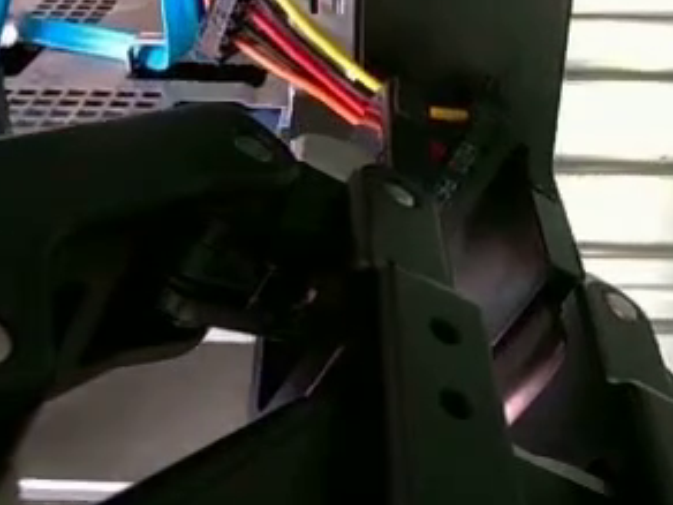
Input: Which object, pixel (616, 213) or pixel (528, 400), has more distance to the camera?
Output: Pixel (616, 213)
Input: Which object, pixel (579, 86) or pixel (280, 208), has more distance to the camera?
Output: Pixel (579, 86)
Input: Which object, pixel (653, 181) or pixel (607, 307), has more distance to the camera?
Output: Pixel (653, 181)
Input: Depth of pixel (335, 88) from the viewer? Roughly is fine.
Output: ~16cm
Input: Distance of pixel (616, 213) relative to pixel (528, 400)? Roughly is fine.
Output: ~27cm
Input: dist pixel (335, 88) to pixel (280, 208)? Roughly is fine.
Output: ~5cm
